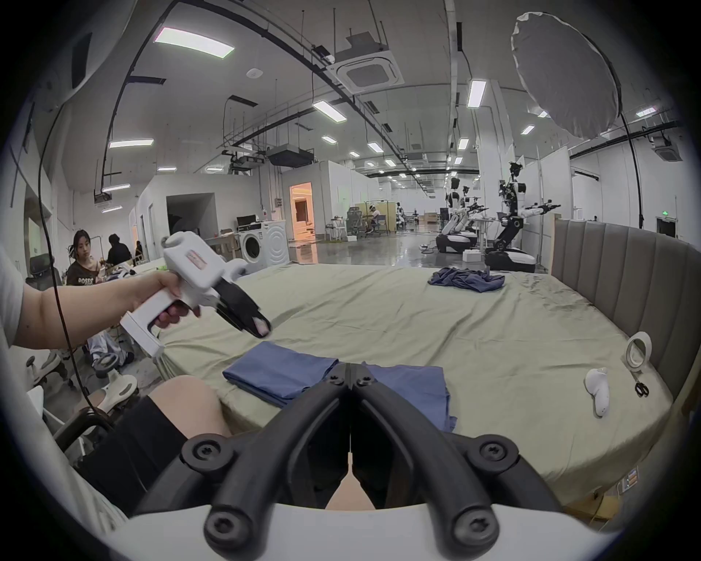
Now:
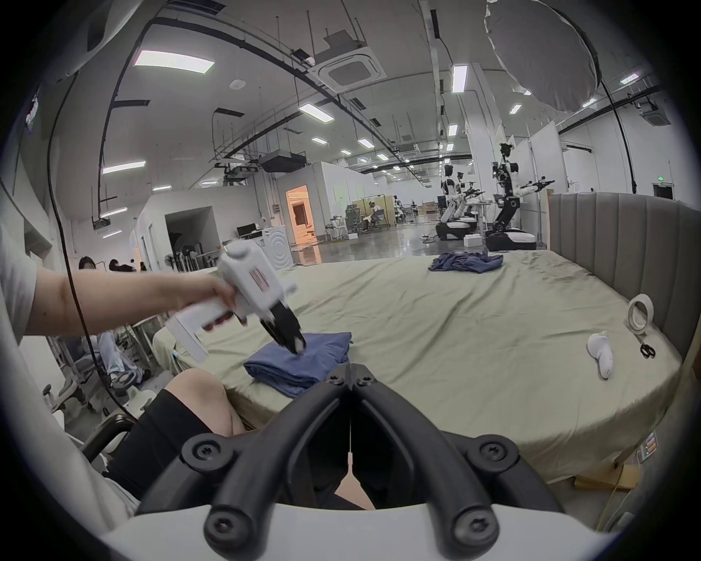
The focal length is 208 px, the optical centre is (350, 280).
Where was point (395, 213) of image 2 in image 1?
[396, 220]
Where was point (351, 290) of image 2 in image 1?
[346, 297]
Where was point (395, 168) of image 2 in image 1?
[402, 175]
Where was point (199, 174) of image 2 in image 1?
[205, 159]
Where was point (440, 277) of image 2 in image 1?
[439, 293]
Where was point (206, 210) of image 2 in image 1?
[208, 196]
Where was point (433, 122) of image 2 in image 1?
[444, 133]
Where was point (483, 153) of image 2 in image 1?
[491, 170]
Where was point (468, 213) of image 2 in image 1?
[469, 227]
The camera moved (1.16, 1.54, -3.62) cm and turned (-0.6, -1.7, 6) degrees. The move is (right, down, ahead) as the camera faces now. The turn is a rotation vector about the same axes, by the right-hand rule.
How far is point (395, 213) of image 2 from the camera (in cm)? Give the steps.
In image 1: (396, 220)
Lens distortion: small
Without the rotation = (396, 220) rotated by (0.6, 1.7, -6) degrees = (396, 212)
Parallax in x = 396 - 395 = 1 px, too small to triangulate
Depth by eye ~ 758.6 cm
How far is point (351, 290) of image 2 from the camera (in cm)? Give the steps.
In image 1: (346, 297)
Lens distortion: small
Without the rotation = (346, 297) rotated by (0.6, 1.7, -6) degrees = (354, 295)
Parallax in y = 295 - 290 = 5 px, too small to triangulate
Depth by eye ~ 86.2 cm
